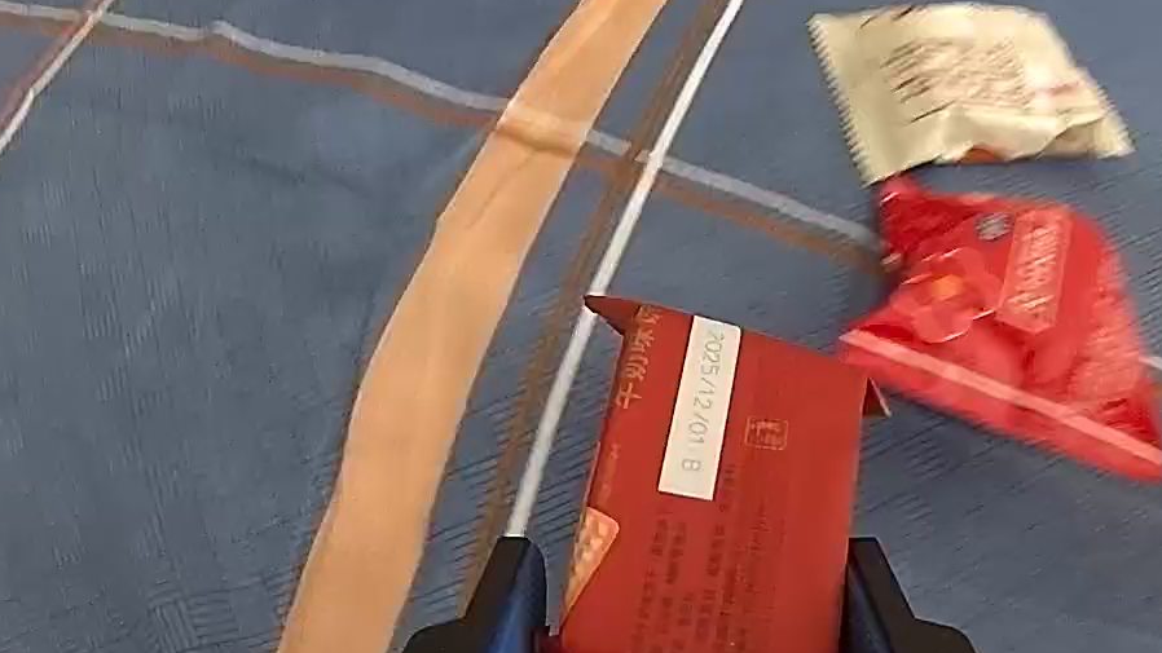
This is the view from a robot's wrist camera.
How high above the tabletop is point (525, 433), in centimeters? 0.0
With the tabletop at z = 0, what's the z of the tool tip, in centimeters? 3.9
